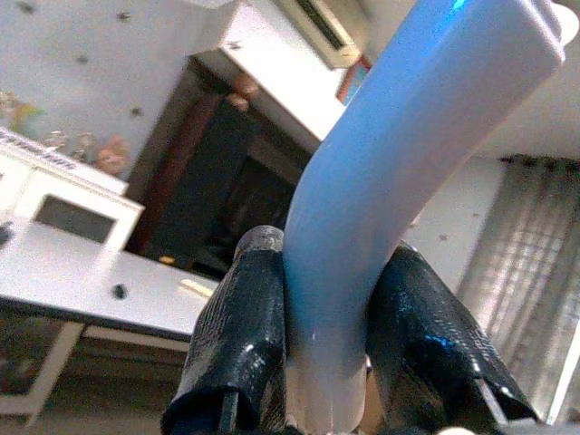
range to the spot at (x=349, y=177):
6.3 cm
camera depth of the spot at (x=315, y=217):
6.7 cm
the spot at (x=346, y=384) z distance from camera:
8.3 cm
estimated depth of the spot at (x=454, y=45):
5.7 cm
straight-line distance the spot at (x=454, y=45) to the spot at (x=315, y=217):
3.5 cm
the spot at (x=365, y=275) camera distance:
6.9 cm
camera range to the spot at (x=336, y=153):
6.5 cm
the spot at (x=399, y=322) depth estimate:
6.3 cm
